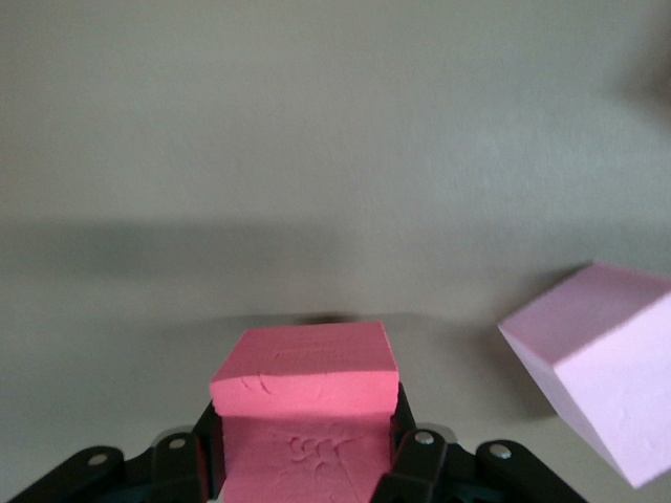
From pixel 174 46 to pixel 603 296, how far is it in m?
0.236

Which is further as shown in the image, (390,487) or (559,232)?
(559,232)

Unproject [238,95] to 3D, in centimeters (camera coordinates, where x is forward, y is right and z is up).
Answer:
(20.6, -5.1, 8.0)

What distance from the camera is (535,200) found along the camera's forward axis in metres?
0.206

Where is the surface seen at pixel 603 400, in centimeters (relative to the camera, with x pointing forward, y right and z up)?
(15.7, 10.3, -5.8)

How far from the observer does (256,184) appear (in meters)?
0.210

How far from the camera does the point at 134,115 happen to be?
0.209 metres

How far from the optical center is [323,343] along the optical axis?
6.22 inches

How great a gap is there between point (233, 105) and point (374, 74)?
0.073 m

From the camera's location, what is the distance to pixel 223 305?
0.216 meters

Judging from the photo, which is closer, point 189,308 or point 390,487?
point 390,487

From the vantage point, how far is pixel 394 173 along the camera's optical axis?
207 mm

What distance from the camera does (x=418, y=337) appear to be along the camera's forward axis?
8.47 inches

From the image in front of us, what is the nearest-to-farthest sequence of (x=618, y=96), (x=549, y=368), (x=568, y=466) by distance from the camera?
1. (x=549, y=368)
2. (x=618, y=96)
3. (x=568, y=466)

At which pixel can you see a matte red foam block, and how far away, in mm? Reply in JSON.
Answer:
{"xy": [306, 420], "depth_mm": 128}

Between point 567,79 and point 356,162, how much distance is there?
11.2 cm

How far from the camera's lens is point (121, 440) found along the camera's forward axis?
9.02 inches

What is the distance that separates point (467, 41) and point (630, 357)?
15.9 centimetres
